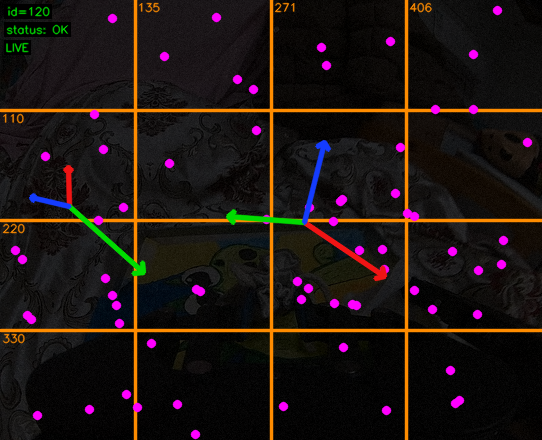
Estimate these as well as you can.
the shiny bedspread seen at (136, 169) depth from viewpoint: 38.7 centimetres
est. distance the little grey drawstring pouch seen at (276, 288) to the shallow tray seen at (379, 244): 26.7 centimetres
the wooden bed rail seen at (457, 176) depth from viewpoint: 38.4 centimetres
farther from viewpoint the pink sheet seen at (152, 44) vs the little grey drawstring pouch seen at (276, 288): the pink sheet
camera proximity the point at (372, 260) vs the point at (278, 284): the point at (278, 284)
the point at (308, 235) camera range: 38.7 centimetres
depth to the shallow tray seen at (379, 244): 36.0 centimetres
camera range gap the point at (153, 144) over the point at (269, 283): 27.5 centimetres
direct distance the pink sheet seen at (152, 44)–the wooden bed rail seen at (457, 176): 95.8 centimetres
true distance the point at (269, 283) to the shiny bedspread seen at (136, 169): 36.8 centimetres
